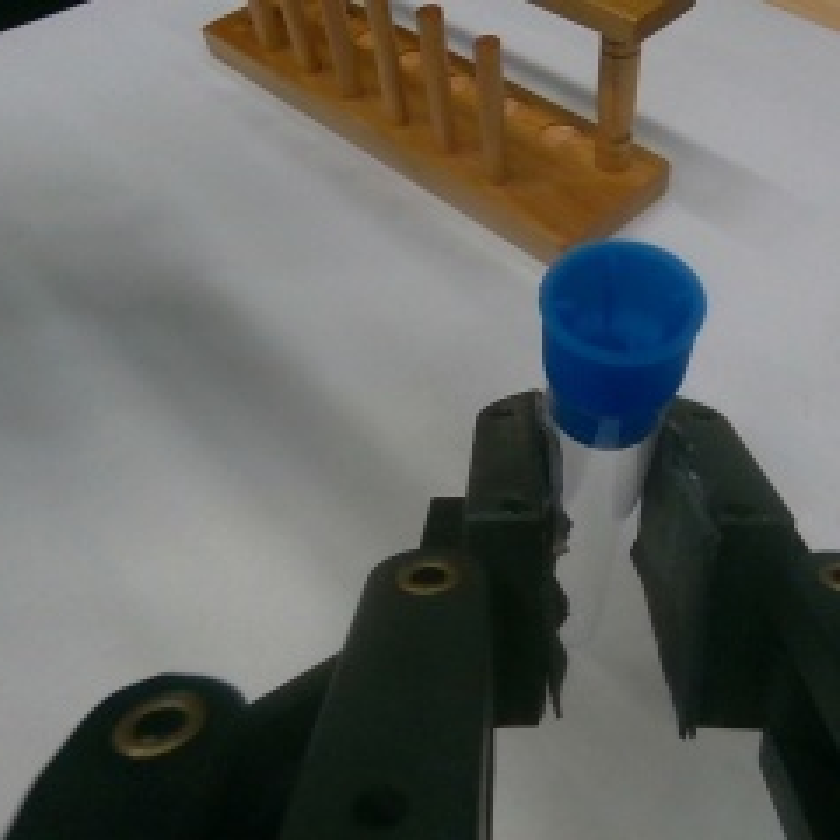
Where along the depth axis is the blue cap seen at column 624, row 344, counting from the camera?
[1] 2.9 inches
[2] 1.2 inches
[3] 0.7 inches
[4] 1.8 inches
1
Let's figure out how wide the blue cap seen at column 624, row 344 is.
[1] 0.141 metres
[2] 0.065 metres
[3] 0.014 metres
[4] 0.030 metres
3
